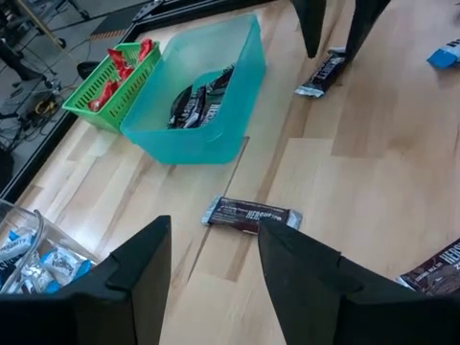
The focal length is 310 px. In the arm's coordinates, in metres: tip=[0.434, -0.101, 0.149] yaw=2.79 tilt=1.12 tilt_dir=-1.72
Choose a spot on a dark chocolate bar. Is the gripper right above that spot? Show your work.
Dark chocolate bar: at (237, 214)
Going straight down, the gripper lands at: (291, 337)
Offset right in the picture ≈ -0.024 m
Offset up in the picture ≈ 0.102 m
Picture right, in the arm's axes = (cos(yaw), sin(yaw)) = (cos(2.79), sin(2.79)) = (-0.939, 0.344)
Picture up, in the arm's axes = (-sin(yaw), cos(yaw)) = (-0.344, -0.939)
Move = offset right × picture right + offset up × picture up = -0.024 × (-0.939, 0.344) + 0.102 × (-0.344, -0.939) = (-0.013, -0.104) m
Target = tip + move = (0.434, -0.101) + (-0.013, -0.104) = (0.421, -0.205) m
Length of the move = √((-0.013)² + (-0.104)²) = 0.105 m
Lined up (within 0.02 m)? 0.105 ≥ 0.02, so no
